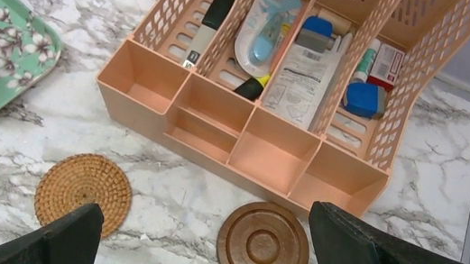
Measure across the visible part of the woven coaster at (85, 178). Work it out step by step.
True size ≈ 10.8 cm
Edge pixels: (39, 183), (130, 202)
Size in pixels = sqrt((130 - 39)^2 + (202 - 183)^2) = 93 px
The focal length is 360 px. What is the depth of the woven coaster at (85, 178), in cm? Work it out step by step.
Distance = focal length * true size / size in pixels = 360 * 10.8 / 93 = 41.8 cm
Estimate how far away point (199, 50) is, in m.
0.449
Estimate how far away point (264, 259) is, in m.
0.412
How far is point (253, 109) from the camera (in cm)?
38.4
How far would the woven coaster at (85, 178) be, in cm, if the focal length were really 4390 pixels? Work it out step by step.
Distance = focal length * true size / size in pixels = 4390 * 10.8 / 93 = 509.8 cm
